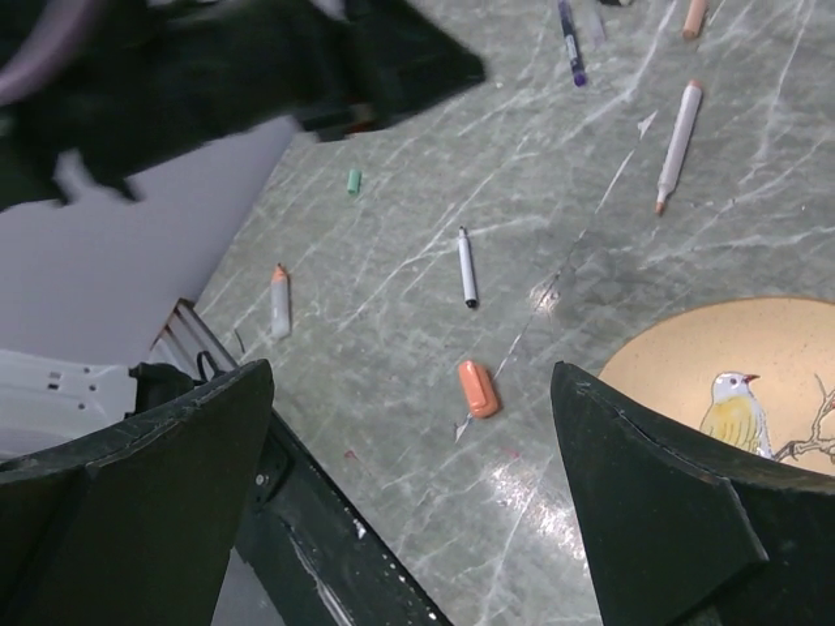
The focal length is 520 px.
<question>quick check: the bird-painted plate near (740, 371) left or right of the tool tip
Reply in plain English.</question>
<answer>The side of the gripper that the bird-painted plate is on is the right.</answer>
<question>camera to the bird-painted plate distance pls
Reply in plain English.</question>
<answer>The bird-painted plate sits 31.7 centimetres from the camera.</answer>
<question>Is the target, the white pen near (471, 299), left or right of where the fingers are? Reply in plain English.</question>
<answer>To line up with the white pen near (471, 299), the gripper must shift right.</answer>
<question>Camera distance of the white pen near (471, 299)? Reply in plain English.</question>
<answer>Relative to the camera, the white pen near (471, 299) sits at a depth of 46.1 centimetres.</answer>
